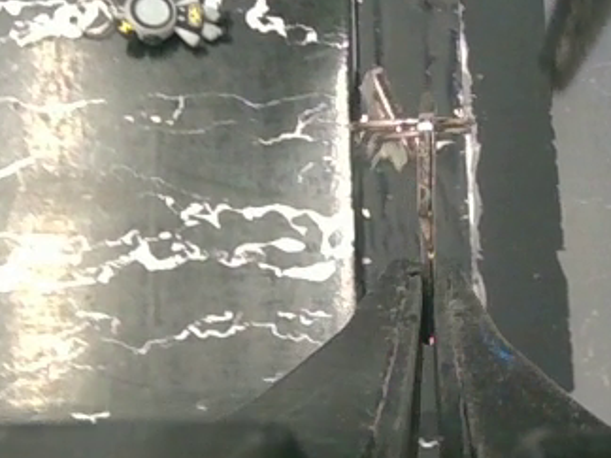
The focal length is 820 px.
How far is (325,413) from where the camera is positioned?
0.271 ft

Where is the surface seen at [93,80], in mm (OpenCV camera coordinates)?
(-109, -79, 447)

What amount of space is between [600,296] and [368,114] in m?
0.17

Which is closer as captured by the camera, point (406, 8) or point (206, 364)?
point (206, 364)

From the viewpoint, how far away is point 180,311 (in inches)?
17.05

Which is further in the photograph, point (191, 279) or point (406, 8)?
point (406, 8)

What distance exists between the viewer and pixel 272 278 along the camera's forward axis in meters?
0.44

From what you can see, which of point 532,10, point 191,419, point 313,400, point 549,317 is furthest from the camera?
point 532,10

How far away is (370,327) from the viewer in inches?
4.31

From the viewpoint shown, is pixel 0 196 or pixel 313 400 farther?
pixel 0 196

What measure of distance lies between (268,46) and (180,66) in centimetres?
4.9

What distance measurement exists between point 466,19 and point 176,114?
0.18m

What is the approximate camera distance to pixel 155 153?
0.44 meters

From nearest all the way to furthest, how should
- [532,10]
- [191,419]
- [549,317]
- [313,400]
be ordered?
[313,400] < [191,419] < [549,317] < [532,10]

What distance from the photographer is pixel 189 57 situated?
45.5 centimetres

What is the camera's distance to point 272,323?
437mm

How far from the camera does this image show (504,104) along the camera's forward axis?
18.58 inches

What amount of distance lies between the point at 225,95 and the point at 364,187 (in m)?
0.09

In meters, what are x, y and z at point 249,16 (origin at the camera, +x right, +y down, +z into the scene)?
(-0.030, -0.120, 0.463)

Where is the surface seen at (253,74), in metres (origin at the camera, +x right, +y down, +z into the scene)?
(-0.027, -0.086, 0.457)

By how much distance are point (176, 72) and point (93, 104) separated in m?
0.05

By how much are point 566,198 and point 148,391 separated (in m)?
0.25

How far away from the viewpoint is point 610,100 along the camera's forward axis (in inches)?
18.90
